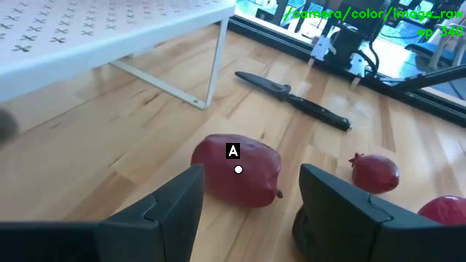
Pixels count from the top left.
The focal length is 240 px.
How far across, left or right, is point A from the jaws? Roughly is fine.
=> left: 7 mm
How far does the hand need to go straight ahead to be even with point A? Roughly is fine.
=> 81 mm
